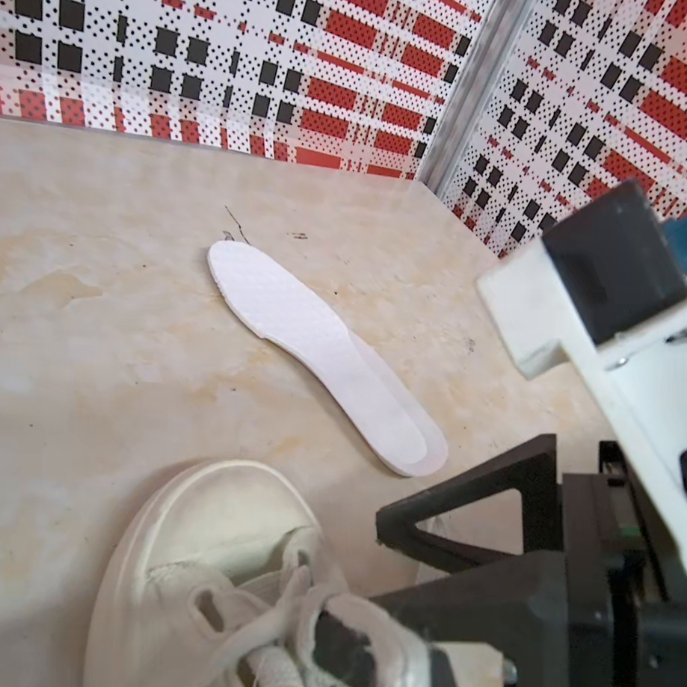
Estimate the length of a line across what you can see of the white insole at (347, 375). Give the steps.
Real size ≈ 23.9 cm
Edges: (215, 244), (440, 467)
Size in the image = sqrt((440 - 215)^2 + (467 - 244)^2) = 317 px
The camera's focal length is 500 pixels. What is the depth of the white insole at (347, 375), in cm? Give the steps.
Distance = focal length * real size / size in the image = 500 * 23.9 / 317 = 37.7 cm
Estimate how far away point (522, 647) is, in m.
0.117
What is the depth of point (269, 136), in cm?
60.8
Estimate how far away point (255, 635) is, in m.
0.153
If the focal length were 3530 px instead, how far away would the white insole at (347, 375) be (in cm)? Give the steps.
Distance = focal length * real size / size in the image = 3530 * 23.9 / 317 = 266.1 cm
